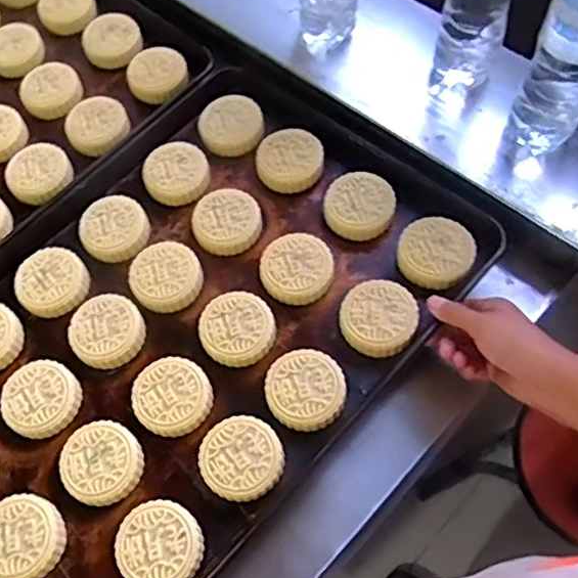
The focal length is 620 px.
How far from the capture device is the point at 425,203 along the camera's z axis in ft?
2.144

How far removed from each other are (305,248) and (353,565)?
3.133 ft

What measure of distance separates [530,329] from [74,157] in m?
0.540

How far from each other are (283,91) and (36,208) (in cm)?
31.4

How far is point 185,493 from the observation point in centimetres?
53.9

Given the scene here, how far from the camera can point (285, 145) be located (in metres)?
0.692

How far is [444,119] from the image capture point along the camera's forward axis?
71.9 cm

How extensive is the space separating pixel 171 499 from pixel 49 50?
0.599 meters

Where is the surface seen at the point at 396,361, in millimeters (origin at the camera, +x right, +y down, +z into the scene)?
(99, 68, 583)

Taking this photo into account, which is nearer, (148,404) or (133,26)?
(148,404)

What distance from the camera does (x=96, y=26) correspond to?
0.793 metres

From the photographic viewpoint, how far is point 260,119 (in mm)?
721

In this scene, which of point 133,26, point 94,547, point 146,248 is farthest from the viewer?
point 133,26

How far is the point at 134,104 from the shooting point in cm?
77.2

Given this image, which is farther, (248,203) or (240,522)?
(248,203)

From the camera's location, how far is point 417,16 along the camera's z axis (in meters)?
0.810

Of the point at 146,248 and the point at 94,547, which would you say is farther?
the point at 146,248

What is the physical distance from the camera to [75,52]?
0.797m

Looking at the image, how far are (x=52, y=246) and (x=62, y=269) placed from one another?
0.040m

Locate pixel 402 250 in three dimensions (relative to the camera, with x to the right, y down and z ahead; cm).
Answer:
(11.0, -3.7, 62.0)

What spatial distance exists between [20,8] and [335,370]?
67.7 cm

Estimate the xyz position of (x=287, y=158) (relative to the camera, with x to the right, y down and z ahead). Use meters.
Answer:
(-0.002, -0.141, 0.683)

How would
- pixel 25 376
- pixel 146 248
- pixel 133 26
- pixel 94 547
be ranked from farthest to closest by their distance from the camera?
pixel 133 26 → pixel 146 248 → pixel 25 376 → pixel 94 547
